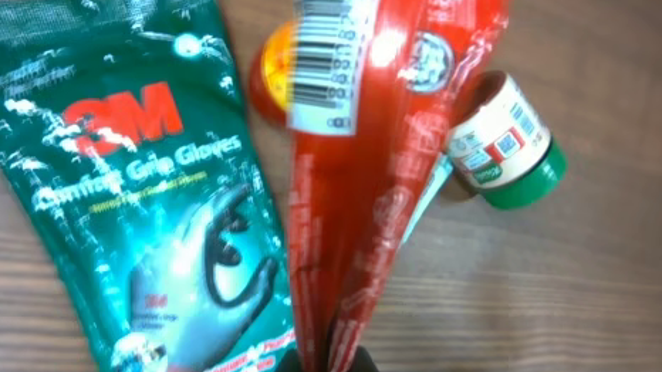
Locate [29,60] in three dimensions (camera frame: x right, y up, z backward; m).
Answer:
(-0.157, 0.065, -0.241)

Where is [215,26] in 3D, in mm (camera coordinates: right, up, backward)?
(-70, 96, -282)

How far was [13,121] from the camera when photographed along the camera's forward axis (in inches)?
9.40

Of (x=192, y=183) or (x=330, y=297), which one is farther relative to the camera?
(x=192, y=183)

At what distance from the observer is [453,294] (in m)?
0.37

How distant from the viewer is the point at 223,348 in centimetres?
27.7

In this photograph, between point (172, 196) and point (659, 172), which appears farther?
point (659, 172)

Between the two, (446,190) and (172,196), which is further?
(446,190)

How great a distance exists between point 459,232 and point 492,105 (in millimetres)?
111

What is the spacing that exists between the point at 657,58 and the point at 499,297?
0.32m

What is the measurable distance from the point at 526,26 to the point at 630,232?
0.759ft

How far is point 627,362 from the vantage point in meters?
0.45

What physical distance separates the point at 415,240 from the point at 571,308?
18.6 cm

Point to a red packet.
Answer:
(368, 166)

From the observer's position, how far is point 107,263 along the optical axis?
0.25 m

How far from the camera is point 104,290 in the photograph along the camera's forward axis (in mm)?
253

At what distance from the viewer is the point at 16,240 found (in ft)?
0.82

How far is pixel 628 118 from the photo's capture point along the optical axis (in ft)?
1.52
